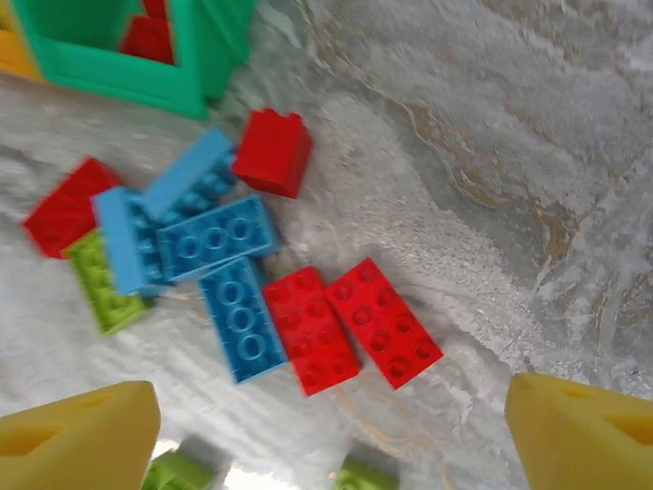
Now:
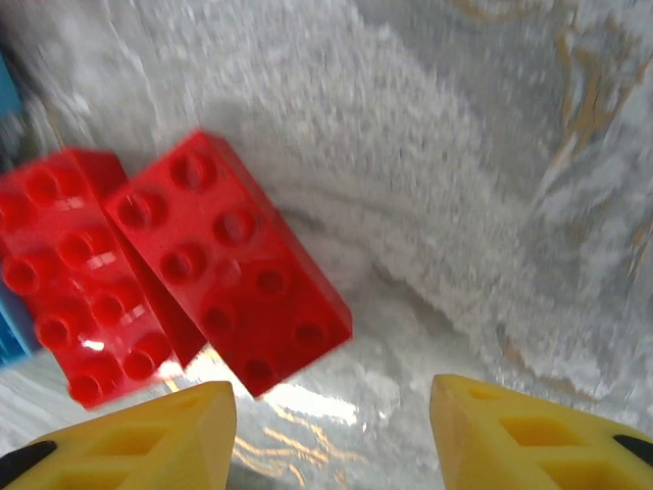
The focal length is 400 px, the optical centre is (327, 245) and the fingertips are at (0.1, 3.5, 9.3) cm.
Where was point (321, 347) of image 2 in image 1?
[428, 359]
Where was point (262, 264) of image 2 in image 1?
[399, 317]
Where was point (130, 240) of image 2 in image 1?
[336, 306]
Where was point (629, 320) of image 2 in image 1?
[602, 355]
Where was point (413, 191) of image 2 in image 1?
[469, 285]
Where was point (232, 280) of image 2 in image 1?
[384, 324]
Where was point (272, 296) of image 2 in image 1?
[404, 333]
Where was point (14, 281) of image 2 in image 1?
[280, 326]
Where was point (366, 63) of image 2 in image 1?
[441, 226]
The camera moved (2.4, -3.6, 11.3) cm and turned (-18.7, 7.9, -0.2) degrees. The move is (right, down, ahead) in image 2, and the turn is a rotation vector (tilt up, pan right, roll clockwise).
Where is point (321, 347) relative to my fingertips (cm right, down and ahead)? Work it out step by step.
In image 1: (428, 359)
Lens distortion: small
Without the rotation = (428, 359) rotated by (18.7, -7.9, 0.2) degrees = (368, 224)
Shift in y = 224 - 347 = -123 px
Pixels from centre = 224 - 245 = -21 px
Depth = (focal length · move down - pixels from centre · move ahead) / shift = (400 · (-3.6) - (-21) · 11.3) / (-123) = (-1440 - (-237.3)) / (-123) = -1202.7 / (-123) = 9.8 cm
Right of the camera = (x - centre x) · depth / focal length = (321 - 327) · 9.8 / 400 = -0.1 cm
Down from the camera = (y - centre y) · depth / focal length = (347 - 245) · 9.8 / 400 = 2.5 cm
Offset = (right, down, depth) - fingertips = (-0.1, 2.5, 9.8) - (0.1, 3.5, 9.3) = (-0.2, -1.0, 0.5) cm
Between the fingers? maybe
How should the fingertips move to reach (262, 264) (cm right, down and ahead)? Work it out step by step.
In image 1: (399, 317)
Lens distortion: small
Without the rotation = (399, 317) rotated by (18.7, -7.9, 0.2) degrees = (342, 185)
Shift in x = 342 - 262 = 80 px
Pixels from centre = 342 - 327 = 15 px
Depth = (focal length · move right - pixels from centre · move ahead) / shift = (400 · 2.4 - 15 · 11.3) / 80 = (960 - 169.5) / 80 = 790.5 / 80 = 9.9 cm
Right of the camera = (x - centre x) · depth / focal length = (262 - 327) · 9.9 / 400 = -1.6 cm
Down from the camera = (y - centre y) · depth / focal length = (264 - 245) · 9.9 / 400 = 0.5 cm
Offset = (right, down, depth) - fingertips = (-1.6, 0.5, 9.9) - (0.1, 3.5, 9.3) = (-1.7, -3.0, 0.6) cm
Between the fingers? no
